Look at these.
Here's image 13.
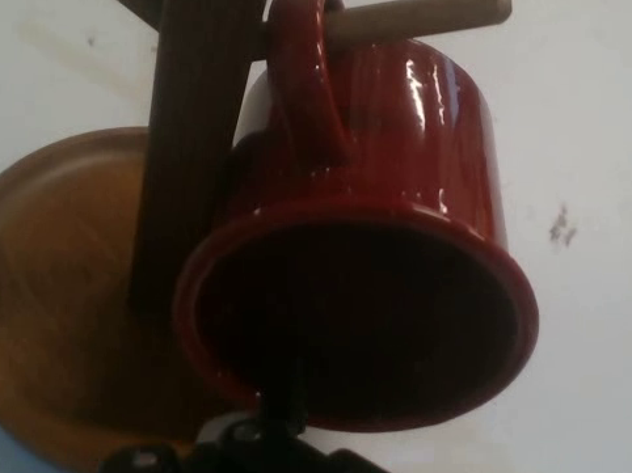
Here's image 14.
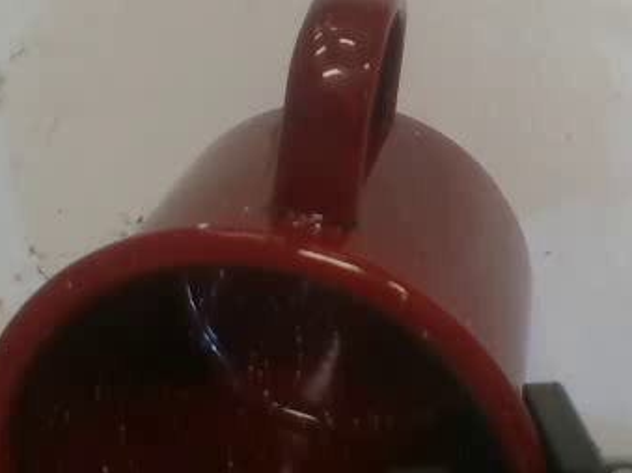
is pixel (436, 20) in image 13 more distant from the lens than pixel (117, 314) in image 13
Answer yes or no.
no
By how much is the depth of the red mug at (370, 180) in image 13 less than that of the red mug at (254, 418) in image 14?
3.7cm
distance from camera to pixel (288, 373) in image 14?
23.6cm
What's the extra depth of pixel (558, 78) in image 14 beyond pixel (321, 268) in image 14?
13.6cm
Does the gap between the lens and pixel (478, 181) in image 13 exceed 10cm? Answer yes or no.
yes
